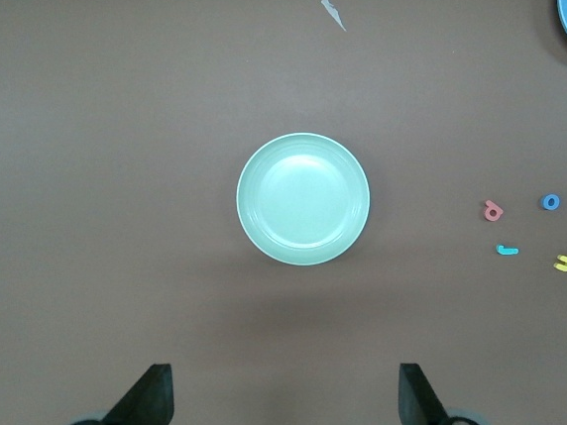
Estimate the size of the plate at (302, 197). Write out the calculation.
Physical size ≈ 19.6 cm
Opposite edges: (303, 133), (303, 265)
Size in pixels = 265 − 133 = 132 px
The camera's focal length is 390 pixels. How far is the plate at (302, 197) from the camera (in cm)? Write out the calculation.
Distance = focal length × physical size ÷ size in pixels = 390 × 19.6 ÷ 132 = 57.9 cm
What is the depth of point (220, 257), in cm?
60.8
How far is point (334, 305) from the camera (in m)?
0.621
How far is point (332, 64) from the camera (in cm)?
56.3
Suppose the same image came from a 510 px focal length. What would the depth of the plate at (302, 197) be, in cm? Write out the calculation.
Distance = focal length × physical size ÷ size in pixels = 510 × 19.6 ÷ 132 = 75.7 cm
